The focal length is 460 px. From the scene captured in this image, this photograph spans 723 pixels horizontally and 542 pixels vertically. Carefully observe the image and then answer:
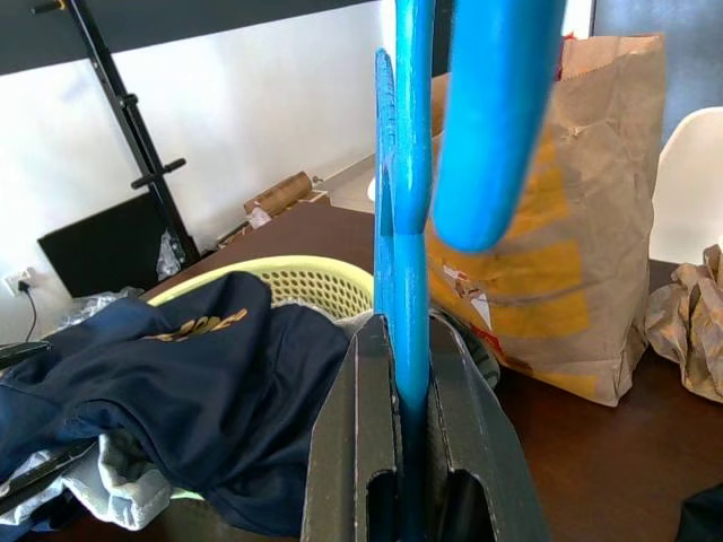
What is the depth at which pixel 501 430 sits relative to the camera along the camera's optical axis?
0.070m

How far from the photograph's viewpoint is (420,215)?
7.8cm

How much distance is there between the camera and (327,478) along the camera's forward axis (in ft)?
0.211

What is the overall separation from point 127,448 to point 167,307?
0.162 m

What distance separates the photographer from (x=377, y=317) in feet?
0.311

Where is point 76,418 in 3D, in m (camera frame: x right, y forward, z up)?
(-0.163, 0.255, -0.086)

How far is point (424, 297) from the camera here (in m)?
0.078

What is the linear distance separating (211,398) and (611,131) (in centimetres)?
29.3

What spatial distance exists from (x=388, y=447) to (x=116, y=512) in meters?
0.280

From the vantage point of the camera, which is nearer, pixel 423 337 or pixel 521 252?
pixel 423 337

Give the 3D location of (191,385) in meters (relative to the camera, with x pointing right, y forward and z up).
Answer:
(-0.107, 0.281, -0.074)

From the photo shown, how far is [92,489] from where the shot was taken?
0.892ft

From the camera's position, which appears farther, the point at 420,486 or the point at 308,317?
the point at 308,317

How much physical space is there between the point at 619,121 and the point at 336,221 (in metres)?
0.561

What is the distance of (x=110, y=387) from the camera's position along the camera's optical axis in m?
0.272

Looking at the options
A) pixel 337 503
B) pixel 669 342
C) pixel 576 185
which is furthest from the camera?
pixel 669 342

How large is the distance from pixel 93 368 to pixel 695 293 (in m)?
0.430

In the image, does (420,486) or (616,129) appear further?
(616,129)

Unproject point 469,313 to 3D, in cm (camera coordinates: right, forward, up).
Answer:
(8.8, 38.7, -4.0)

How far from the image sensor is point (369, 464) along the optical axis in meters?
0.064

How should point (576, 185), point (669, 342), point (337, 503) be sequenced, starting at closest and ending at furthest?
point (337, 503)
point (576, 185)
point (669, 342)

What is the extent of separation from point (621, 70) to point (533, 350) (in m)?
0.206

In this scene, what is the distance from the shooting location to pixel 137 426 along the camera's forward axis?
0.833 ft
